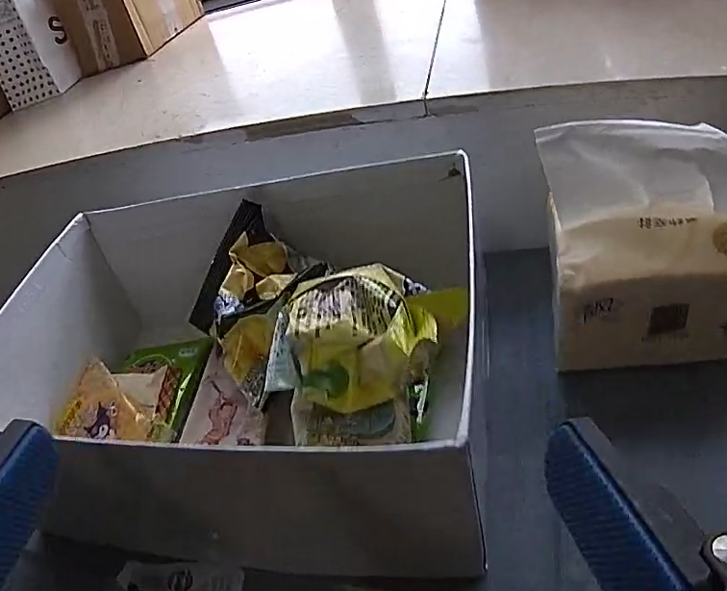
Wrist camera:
How far back from the lens is the surface at (564, 255) in cm? Format: JSON
=> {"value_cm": 31.4}
From the viewpoint of this shot, is the surface at (239, 249) under 20cm away? Format: JSON
=> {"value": false}
What is the distance between the camera and the surface at (505, 575) in cm? Format: JSON
=> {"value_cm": 26.4}
Which is farther from the spot the photo was taken from, the surface at (42, 338) or the surface at (431, 12)? Format: JSON
=> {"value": "surface at (431, 12)"}
Which of the surface at (112, 141) and the surface at (71, 243) is at the front, depth-wise? Format: JSON
=> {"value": "surface at (71, 243)"}
Q: distance between the surface at (239, 249) and the surface at (505, 575) in cm? Format: JSON
=> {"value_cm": 24.5}
Not the pixel distance, the real one: how far is the surface at (431, 12) from the surface at (71, 243) in cm? Format: JSON
=> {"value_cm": 42.5}
